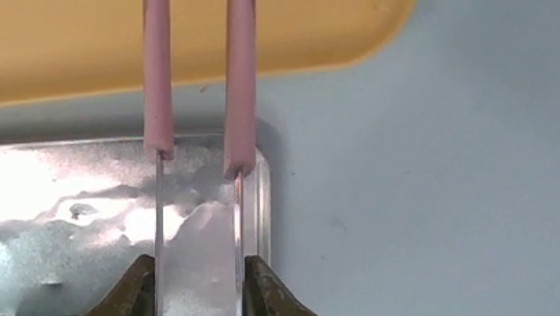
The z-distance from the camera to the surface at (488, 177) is 306 millimeters.
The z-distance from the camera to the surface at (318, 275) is 316 millimeters.
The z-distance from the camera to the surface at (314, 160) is 288 millimeters.
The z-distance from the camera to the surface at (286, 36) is 260 millimeters.
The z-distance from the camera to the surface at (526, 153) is 304 millimeters.
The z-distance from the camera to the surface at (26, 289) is 291 millimeters.
